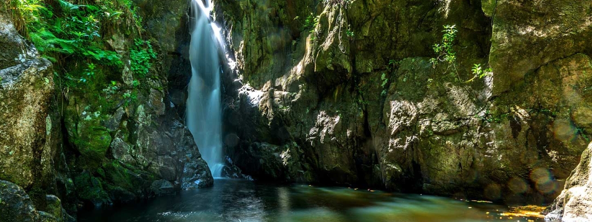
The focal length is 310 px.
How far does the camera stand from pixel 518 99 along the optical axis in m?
7.60

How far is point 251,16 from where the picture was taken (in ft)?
49.3

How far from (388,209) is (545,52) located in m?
5.22

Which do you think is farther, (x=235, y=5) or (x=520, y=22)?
(x=235, y=5)

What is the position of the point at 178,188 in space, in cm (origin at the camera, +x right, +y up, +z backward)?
(-389, -258, -1026)

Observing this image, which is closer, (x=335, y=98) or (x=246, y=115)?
(x=335, y=98)

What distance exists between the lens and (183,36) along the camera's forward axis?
50.0 feet

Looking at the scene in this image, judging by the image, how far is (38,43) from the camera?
6659mm

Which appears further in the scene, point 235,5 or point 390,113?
point 235,5

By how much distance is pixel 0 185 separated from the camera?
130 inches

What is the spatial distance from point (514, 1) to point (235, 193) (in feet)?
31.2

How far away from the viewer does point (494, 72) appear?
7.77m

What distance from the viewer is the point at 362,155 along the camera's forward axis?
10922 mm

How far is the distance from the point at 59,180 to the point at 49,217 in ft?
8.76

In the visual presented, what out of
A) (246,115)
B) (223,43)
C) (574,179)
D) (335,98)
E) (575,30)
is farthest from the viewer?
(223,43)

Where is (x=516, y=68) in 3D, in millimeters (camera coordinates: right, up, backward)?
(5420, 1038, -7548)

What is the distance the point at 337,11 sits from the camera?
36.9 ft

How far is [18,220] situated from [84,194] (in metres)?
5.27

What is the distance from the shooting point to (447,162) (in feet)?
28.0

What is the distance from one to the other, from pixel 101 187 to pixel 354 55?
883 cm

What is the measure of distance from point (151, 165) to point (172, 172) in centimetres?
82

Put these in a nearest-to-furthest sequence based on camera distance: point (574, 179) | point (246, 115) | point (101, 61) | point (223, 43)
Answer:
point (574, 179)
point (101, 61)
point (246, 115)
point (223, 43)

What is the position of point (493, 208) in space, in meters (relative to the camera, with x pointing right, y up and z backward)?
(4.54, -2.23, -7.07)
